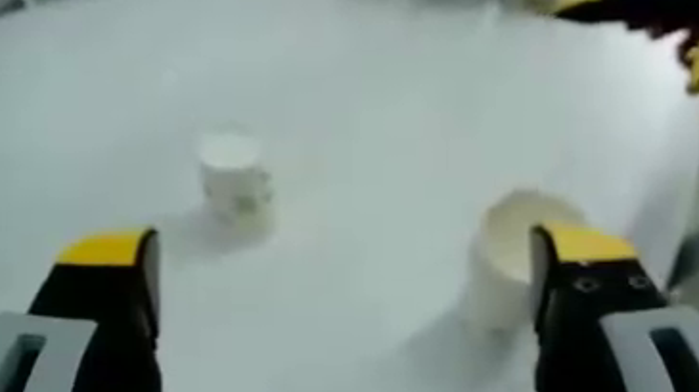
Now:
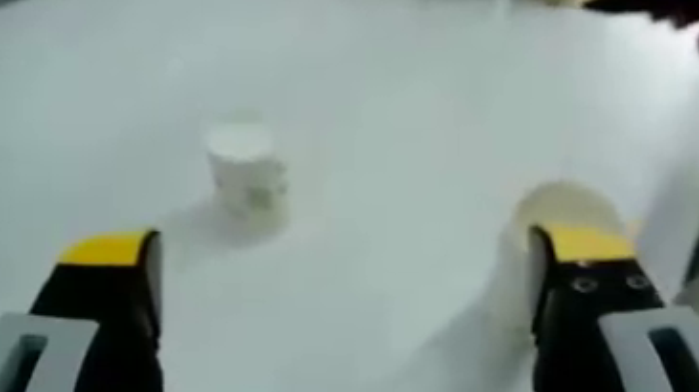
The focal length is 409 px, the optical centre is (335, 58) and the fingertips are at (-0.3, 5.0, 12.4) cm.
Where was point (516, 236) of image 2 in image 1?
[485, 243]
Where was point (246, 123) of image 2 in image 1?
[237, 132]
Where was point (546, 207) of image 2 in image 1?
[521, 214]
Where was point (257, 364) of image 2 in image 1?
[247, 363]
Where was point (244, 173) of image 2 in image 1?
[232, 181]
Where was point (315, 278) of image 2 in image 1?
[301, 281]
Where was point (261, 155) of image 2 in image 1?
[249, 164]
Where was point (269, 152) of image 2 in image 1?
[256, 161]
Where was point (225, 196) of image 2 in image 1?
[213, 204]
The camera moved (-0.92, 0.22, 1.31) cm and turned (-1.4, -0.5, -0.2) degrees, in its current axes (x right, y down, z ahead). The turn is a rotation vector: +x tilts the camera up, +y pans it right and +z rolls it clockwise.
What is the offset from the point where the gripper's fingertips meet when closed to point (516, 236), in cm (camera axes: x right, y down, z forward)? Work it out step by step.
Same point in image 1: (485, 243)
Lens distortion: too large to triangulate
Estimated depth ≈ 18.3 cm
Right of the camera ≈ 9.4 cm
Down from the camera ≈ 9.2 cm
Offset = (right, down, depth) - fingertips = (9.4, 9.2, 18.3) - (-0.3, 5.0, 12.4) = (9.7, 4.2, 5.9) cm
Would closing now pinch that exact spot? no
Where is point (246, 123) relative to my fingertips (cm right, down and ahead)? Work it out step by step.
Same point in image 1: (237, 132)
Lens distortion: small
Corrected for the turn = (237, 132) rotated by (1.4, 0.5, 0.2) degrees = (241, 121)
Shift in x = 241 - 246 = -5 px, too small to triangulate
Estimated depth ≈ 30.0 cm
Right of the camera ≈ -6.8 cm
Down from the camera ≈ 4.9 cm
Offset = (right, down, depth) - fingertips = (-6.8, 4.9, 30.0) - (-0.3, 5.0, 12.4) = (-6.5, -0.1, 17.6) cm
Would closing now pinch that exact spot? no
